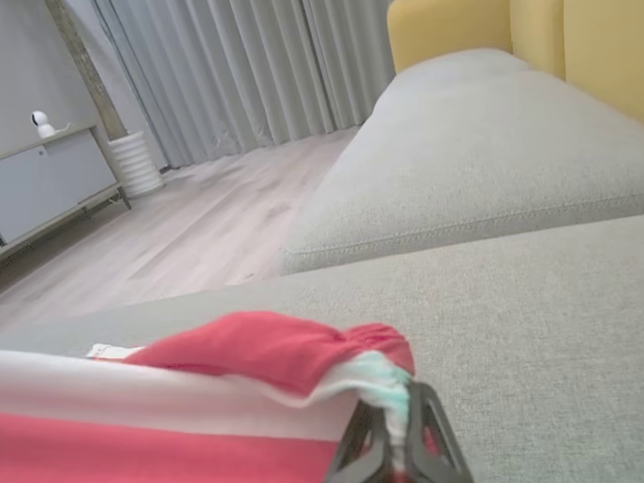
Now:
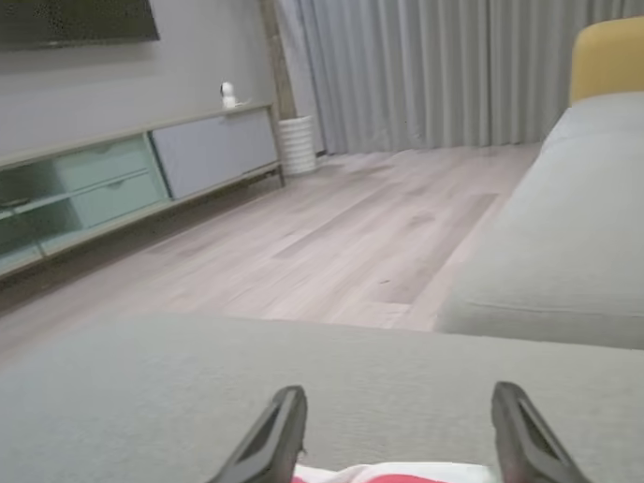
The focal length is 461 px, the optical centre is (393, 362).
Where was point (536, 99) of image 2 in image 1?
[368, 79]
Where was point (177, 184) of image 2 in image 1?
[4, 228]
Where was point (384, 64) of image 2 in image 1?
[209, 66]
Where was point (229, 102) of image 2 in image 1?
[46, 131]
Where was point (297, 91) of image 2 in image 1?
[121, 108]
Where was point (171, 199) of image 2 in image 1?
[2, 245]
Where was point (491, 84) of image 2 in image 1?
[322, 71]
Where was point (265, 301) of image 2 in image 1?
hidden
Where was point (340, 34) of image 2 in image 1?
[154, 42]
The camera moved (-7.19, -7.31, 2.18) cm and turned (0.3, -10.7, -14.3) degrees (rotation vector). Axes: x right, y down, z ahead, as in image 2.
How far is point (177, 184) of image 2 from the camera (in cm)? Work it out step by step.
Same point in image 1: (4, 228)
Lens distortion: too large to triangulate
Depth ≈ 222.3 cm
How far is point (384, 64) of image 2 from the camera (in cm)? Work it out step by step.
Same point in image 1: (209, 66)
Lens distortion: small
With the camera's turn undone = (209, 66) rotated by (-0.3, 10.7, 14.3) degrees = (376, 57)
Shift in x = 376 − 384 = -8 px, too small to triangulate
Depth ≈ 335.7 cm
